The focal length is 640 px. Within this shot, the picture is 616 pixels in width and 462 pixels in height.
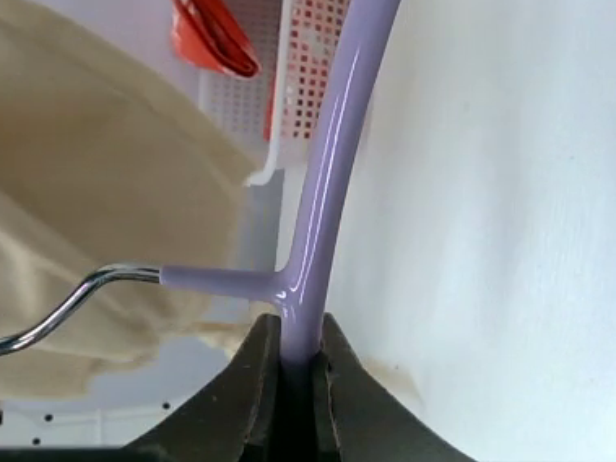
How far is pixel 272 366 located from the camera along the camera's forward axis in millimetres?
108

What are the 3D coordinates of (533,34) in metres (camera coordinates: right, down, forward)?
(0.160, -0.139, 0.449)

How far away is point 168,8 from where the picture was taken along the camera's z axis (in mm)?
826

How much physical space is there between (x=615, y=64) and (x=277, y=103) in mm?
309

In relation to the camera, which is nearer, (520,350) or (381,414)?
(381,414)

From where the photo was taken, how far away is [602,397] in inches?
15.34

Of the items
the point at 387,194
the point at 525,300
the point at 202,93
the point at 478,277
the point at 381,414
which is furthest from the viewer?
the point at 202,93

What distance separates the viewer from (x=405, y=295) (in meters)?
0.587

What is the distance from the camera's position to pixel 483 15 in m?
0.498

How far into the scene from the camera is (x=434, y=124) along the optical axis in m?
0.553

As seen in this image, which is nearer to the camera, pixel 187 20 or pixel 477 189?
pixel 477 189

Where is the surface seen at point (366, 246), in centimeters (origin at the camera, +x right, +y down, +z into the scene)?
(6.0, 1.6, 65.0)

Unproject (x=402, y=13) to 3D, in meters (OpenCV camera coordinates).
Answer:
(0.089, -0.205, 0.603)

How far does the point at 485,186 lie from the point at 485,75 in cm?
8.7

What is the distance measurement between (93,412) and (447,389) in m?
0.311

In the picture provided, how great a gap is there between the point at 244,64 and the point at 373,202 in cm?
21.3

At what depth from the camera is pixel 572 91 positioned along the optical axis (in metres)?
0.417

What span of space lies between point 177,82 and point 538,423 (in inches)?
24.64

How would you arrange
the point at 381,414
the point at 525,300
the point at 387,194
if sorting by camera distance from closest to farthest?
the point at 381,414, the point at 525,300, the point at 387,194

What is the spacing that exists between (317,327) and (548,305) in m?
0.359

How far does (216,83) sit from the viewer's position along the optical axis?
0.820 m

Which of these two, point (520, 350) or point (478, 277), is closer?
point (520, 350)

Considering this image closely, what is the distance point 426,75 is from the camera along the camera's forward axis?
0.565m
